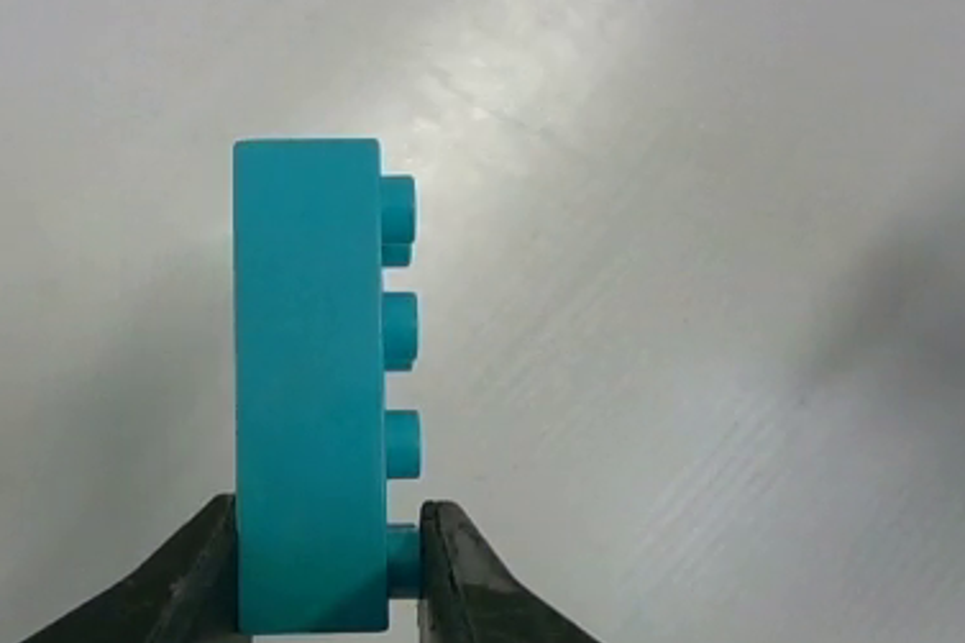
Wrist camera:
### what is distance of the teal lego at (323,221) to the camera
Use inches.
5.0 in

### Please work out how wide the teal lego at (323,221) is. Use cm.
1.9 cm

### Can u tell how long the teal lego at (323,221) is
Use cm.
6.2 cm

